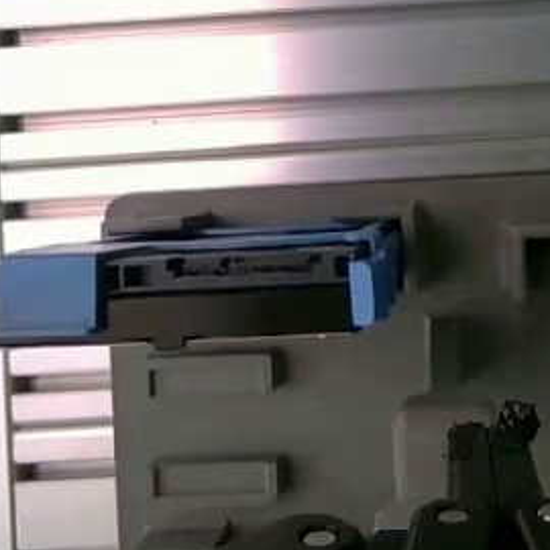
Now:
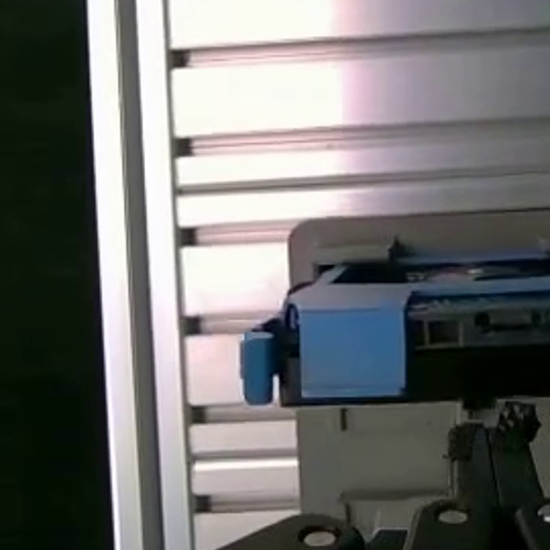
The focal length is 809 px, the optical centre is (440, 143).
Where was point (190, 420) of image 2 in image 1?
[12, 389]
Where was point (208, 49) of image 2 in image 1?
[36, 29]
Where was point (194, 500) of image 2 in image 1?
[15, 468]
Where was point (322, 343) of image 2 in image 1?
[18, 286]
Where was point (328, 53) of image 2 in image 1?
[156, 33]
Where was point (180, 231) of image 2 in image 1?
[4, 205]
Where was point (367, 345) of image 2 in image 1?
[63, 286]
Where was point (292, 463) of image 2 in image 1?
[110, 430]
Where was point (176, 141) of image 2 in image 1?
[0, 118]
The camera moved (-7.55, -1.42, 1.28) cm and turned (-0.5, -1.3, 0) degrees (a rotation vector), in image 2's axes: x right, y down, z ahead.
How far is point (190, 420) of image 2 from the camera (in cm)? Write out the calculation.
Same point in image 1: (12, 389)
Lens distortion: small
Corrected for the turn = (12, 389) rotated by (0.5, 1.3, 0) degrees = (36, 379)
Parallax in x = 36 − 190 = -154 px
Pixels from centre = 36 − 440 = -404 px
Depth = (focal length × move right − pixels from centre × move ahead) ÷ parallax = (809 × (-7.55) − (-404) × 1.28) ÷ (-154) = (-6107.95 − (-517.12)) ÷ (-154) = -5590.83 ÷ (-154) = 36.3 cm
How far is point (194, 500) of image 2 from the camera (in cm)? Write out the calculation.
Same point in image 1: (15, 468)
Lens distortion: too large to triangulate
Estimated depth ≈ 35.7 cm
